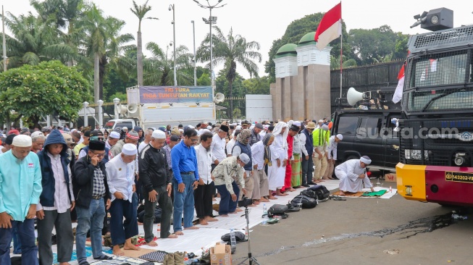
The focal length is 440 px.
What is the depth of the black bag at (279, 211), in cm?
902.3
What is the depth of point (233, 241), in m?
6.951
